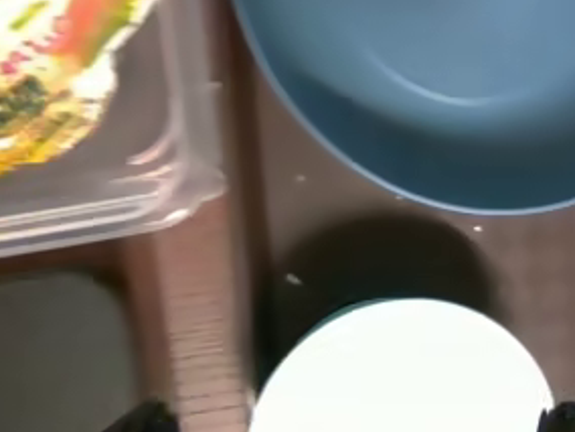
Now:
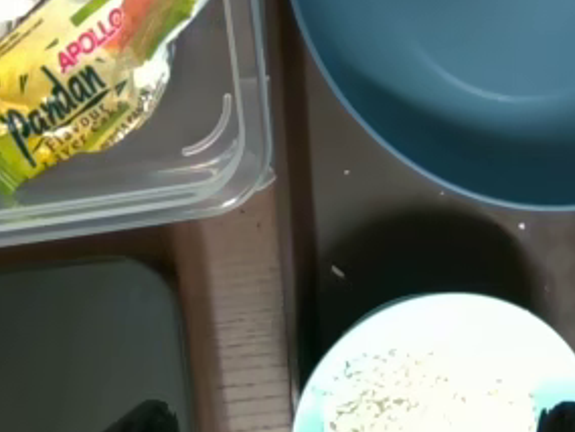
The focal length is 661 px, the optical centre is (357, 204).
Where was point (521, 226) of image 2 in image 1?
[476, 229]
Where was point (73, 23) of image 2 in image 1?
[13, 30]
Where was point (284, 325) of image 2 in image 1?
[240, 335]
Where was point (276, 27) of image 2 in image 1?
[224, 32]
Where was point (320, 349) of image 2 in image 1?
[276, 359]
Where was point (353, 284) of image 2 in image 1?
[309, 292]
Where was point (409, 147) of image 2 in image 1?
[361, 153]
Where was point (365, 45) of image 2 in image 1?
[315, 50]
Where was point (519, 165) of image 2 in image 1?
[472, 168]
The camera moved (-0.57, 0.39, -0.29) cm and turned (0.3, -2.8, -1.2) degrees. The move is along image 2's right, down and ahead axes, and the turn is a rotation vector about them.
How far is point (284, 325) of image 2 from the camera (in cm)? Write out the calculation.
Match in image 1: (240, 335)
Lens distortion: small
Without the rotation = (240, 335) rotated by (-0.3, 2.8, 1.2) degrees = (270, 335)
Disparity in x = 270 - 284 = -14 px
Pixels from centre = 270 - 357 = -87 px
Depth = (focal length × move right - pixels from centre × move ahead) / disparity = (661 × (-0.57) - (-87) × (-0.29)) / (-14) = (-376.77 - 25.23) / (-14) = -402 / (-14) = 28.7 cm
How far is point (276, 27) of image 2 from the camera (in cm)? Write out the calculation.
Match in image 1: (224, 32)
Lens distortion: small
Without the rotation = (224, 32) rotated by (-0.3, 2.8, 1.2) degrees = (261, 35)
Disparity in x = 261 - 276 = -15 px
Pixels from centre = 261 - 357 = -96 px
Depth = (focal length × move right - pixels from centre × move ahead) / disparity = (661 × (-0.57) - (-96) × (-0.29)) / (-15) = (-376.77 - 27.84) / (-15) = -404.61 / (-15) = 27.0 cm
